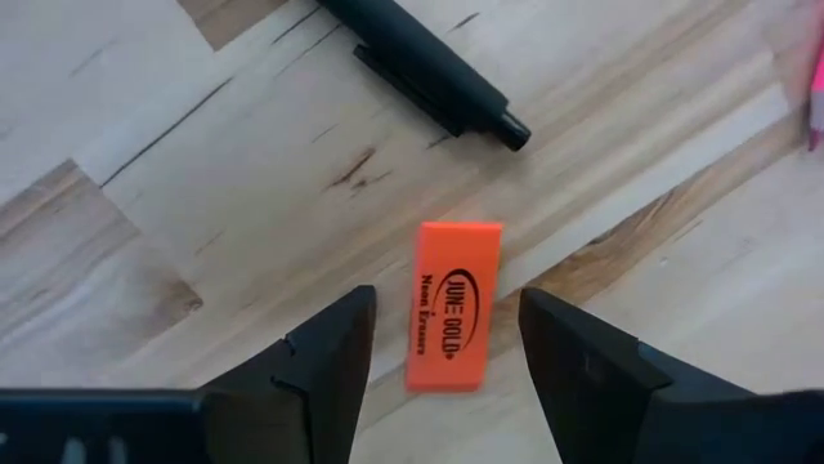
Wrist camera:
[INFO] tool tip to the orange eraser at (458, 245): 2.1 centimetres
